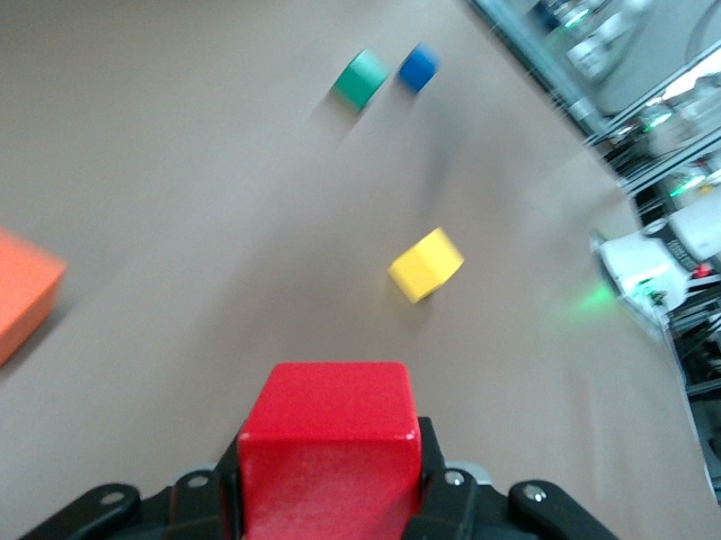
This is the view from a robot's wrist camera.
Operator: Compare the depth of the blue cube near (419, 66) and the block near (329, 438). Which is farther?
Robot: The blue cube.
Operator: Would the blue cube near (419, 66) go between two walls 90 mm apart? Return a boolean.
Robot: True
